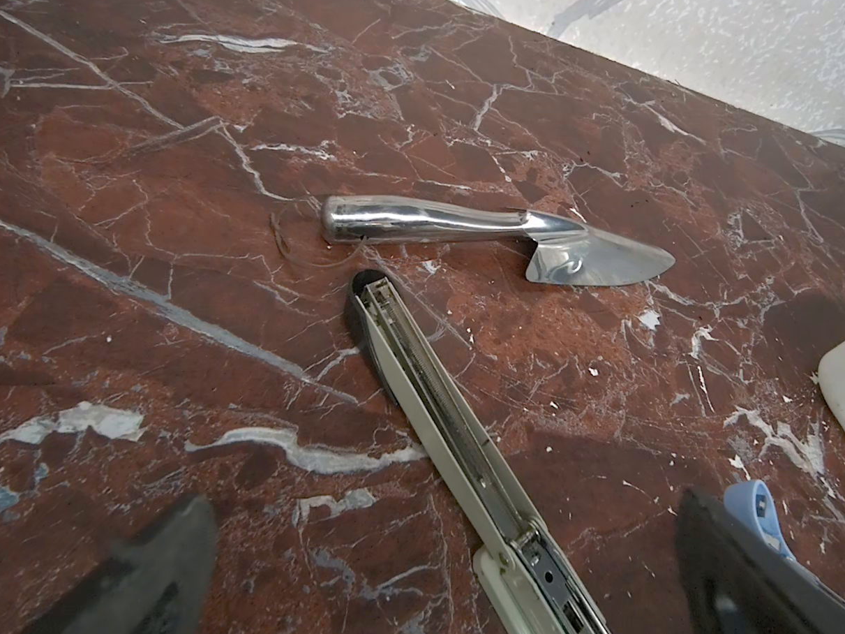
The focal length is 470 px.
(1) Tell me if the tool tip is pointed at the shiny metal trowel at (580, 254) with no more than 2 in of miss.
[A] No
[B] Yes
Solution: [A]
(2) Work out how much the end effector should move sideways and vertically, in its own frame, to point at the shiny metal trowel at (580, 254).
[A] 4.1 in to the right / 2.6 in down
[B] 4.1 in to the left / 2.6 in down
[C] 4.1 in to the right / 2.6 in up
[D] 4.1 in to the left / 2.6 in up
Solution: [A]
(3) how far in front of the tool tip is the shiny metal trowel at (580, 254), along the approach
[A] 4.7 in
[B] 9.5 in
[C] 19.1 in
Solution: [B]
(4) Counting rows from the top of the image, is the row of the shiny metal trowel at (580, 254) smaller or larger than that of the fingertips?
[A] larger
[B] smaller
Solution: [B]
